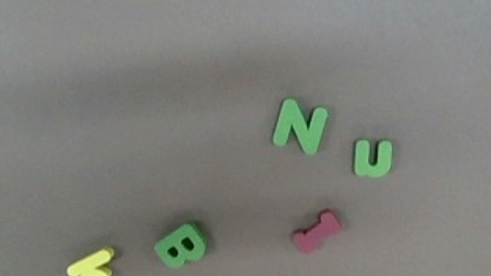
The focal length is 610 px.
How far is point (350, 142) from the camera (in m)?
0.399
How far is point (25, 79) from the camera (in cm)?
39.4
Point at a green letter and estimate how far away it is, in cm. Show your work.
Location: (290, 123)
Edge pixels: (277, 119), (322, 133)
Size in the image = sqrt((322 - 277)^2 + (133 - 119)^2) = 47 px
Real size: about 3.0 cm
Distance from the camera = focal length * real size / size in the image = 610 * 3.0 / 47 = 38.9 cm
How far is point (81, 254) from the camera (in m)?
0.419
